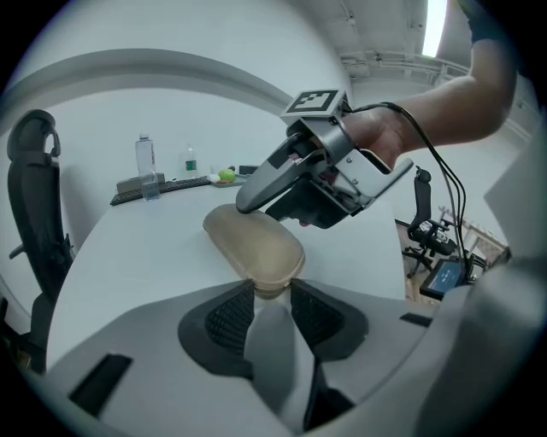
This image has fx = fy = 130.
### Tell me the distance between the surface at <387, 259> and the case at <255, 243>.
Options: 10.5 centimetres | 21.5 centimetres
21.5 centimetres

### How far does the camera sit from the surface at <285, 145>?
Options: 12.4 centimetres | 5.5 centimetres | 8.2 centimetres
12.4 centimetres

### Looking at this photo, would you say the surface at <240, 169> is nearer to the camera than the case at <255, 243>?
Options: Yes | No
No

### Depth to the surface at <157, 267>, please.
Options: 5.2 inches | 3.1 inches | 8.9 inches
5.2 inches

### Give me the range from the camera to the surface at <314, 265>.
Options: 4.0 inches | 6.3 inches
6.3 inches

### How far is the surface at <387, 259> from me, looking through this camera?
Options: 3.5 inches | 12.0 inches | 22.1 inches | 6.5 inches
6.5 inches

